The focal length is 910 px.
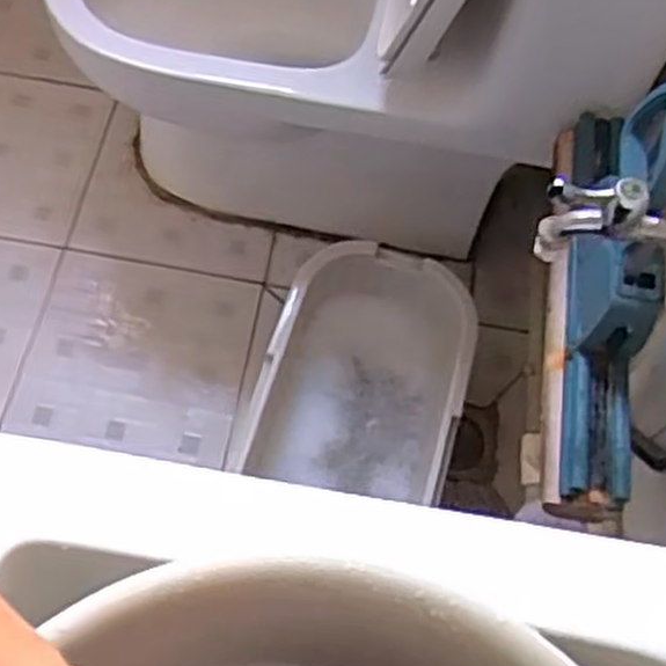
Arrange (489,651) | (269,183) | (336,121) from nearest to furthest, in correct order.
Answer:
1. (489,651)
2. (336,121)
3. (269,183)

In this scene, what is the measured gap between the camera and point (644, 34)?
0.839 metres

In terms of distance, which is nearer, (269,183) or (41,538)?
(41,538)

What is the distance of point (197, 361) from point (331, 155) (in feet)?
1.197

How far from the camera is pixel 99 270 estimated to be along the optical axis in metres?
1.355

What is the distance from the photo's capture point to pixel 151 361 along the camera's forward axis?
130.6cm

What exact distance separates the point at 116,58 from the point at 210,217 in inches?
15.78

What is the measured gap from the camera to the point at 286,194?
4.282 ft

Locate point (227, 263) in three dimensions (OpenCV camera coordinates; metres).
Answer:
(-0.159, -0.106, 1.358)

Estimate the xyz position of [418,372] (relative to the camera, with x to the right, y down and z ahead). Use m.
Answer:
(0.109, 0.047, 1.204)

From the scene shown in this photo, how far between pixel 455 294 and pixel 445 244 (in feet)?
0.559

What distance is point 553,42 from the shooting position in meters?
0.873

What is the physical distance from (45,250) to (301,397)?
45.7 centimetres

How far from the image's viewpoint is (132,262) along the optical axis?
1.362m

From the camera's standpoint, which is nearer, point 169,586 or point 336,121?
point 169,586

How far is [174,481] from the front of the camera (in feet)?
1.378

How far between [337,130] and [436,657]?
75.0cm

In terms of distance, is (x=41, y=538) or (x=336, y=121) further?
(x=336, y=121)

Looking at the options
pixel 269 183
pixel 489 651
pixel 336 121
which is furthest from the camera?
pixel 269 183

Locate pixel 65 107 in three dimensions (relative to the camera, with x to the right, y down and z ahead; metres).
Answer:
(-0.449, -0.378, 1.466)

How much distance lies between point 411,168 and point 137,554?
0.794 meters

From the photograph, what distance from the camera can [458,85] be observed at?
949 millimetres

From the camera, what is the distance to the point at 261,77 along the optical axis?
1.014 metres
